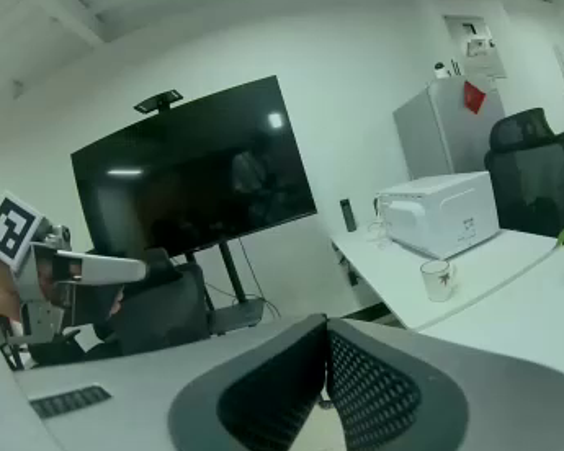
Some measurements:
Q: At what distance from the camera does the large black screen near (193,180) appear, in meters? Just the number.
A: 1.15
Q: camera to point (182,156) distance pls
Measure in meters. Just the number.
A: 1.13
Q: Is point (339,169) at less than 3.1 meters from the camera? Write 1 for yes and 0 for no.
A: 1
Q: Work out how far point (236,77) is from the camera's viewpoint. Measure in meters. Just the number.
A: 1.55
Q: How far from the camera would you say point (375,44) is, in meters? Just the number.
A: 1.46
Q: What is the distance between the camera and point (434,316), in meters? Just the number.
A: 0.51
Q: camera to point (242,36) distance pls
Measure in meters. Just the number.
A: 1.50
